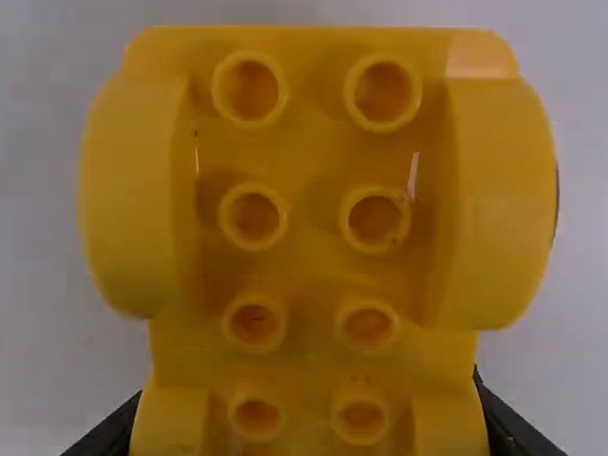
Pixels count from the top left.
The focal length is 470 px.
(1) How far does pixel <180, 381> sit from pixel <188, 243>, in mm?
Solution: Straight line: 26 mm.
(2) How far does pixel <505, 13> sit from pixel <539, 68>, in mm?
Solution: Straight line: 13 mm.
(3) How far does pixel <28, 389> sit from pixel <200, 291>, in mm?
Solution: Straight line: 74 mm.
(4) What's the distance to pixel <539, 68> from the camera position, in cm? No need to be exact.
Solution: About 9 cm.
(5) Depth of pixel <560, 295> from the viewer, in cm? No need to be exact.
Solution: Its depth is about 11 cm.
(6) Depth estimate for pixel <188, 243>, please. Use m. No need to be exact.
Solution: Roughly 0.06 m.
